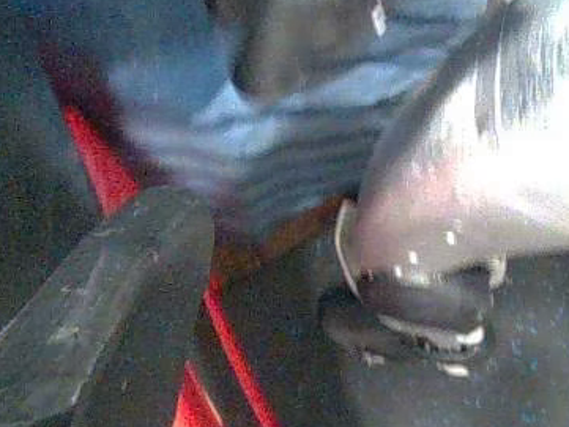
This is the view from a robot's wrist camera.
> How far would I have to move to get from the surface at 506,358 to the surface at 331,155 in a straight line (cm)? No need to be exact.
29 centimetres
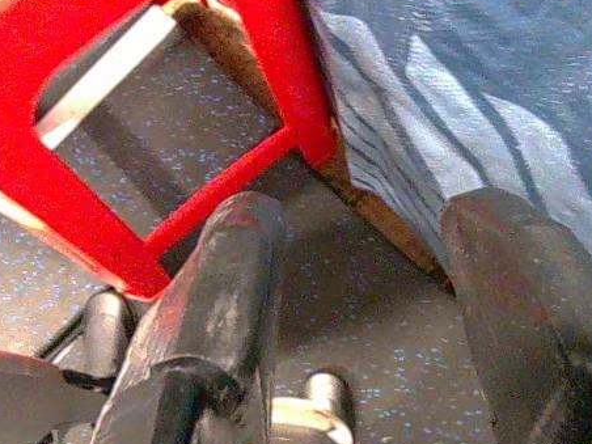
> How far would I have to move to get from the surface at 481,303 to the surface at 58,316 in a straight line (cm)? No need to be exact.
68 centimetres
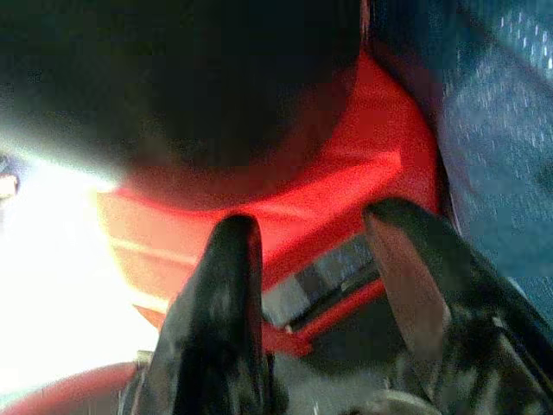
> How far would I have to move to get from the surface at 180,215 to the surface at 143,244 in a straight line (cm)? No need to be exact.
4 centimetres
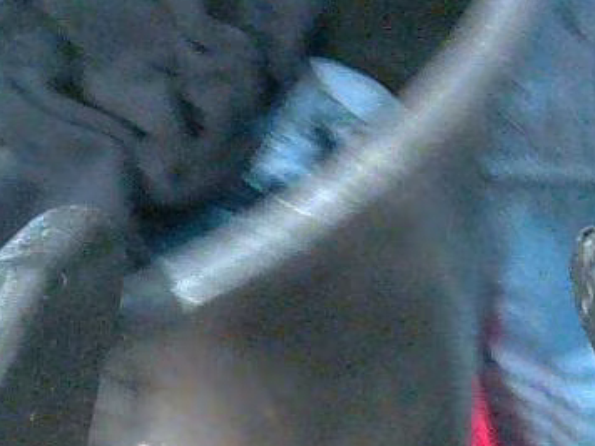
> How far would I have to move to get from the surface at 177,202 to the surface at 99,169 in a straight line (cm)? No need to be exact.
4 centimetres
